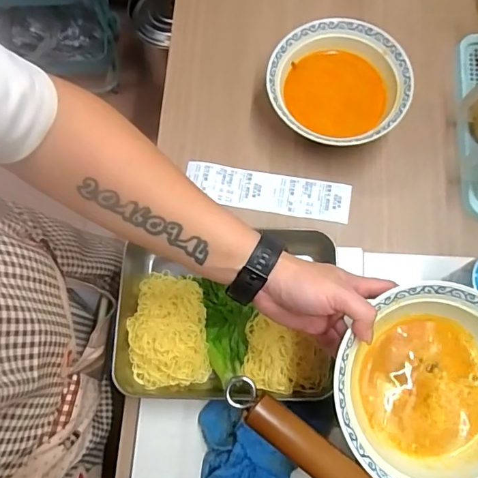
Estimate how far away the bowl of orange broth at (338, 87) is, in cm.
61.5
